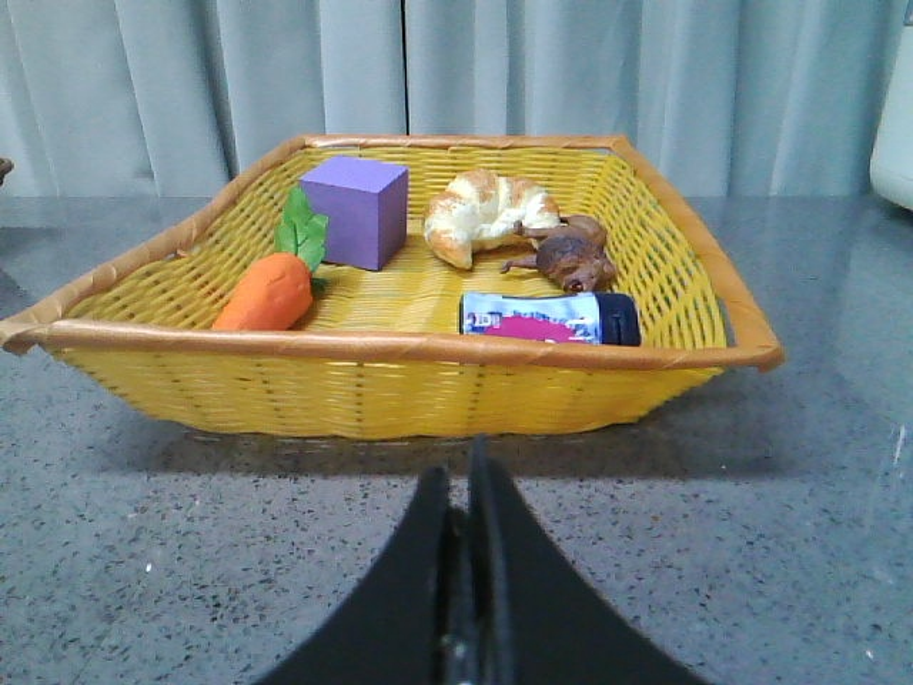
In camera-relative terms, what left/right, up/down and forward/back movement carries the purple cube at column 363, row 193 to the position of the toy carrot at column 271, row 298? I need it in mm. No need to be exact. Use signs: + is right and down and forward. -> [-38, 74, -89]
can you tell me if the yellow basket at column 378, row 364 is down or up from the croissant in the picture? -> down
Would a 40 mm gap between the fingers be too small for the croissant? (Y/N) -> Y
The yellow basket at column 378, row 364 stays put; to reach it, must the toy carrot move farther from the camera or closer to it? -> closer
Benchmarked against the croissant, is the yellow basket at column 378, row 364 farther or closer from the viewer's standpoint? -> closer
